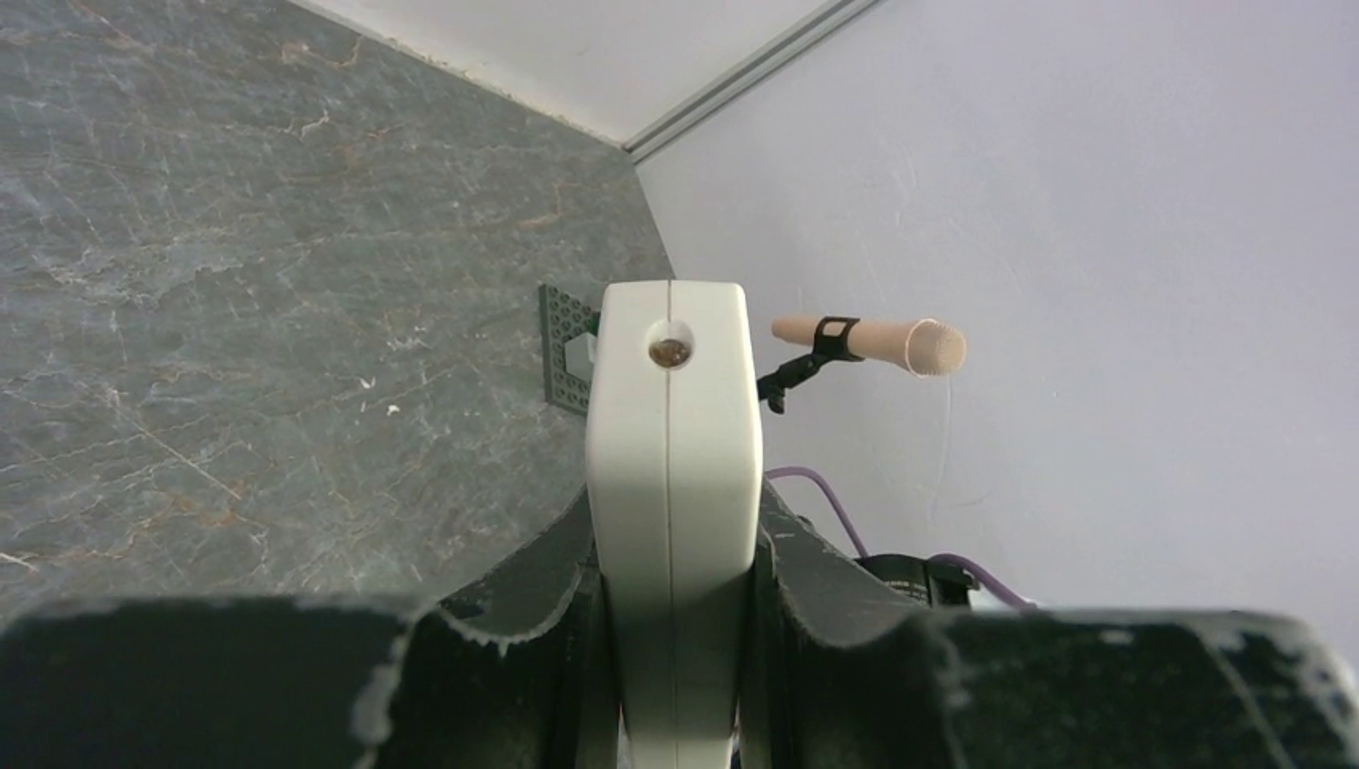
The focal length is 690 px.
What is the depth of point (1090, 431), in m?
0.75
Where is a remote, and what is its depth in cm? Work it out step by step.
Location: (673, 434)
Opposite edges: (593, 524), (757, 524)
Apparent size = 757 - 593 = 164 px
Real size ≈ 2.0 cm
Depth = focal length × real size / apparent size = 690 × 2.0 / 164 = 8.4 cm
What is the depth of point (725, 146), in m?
0.95
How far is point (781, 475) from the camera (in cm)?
91.1
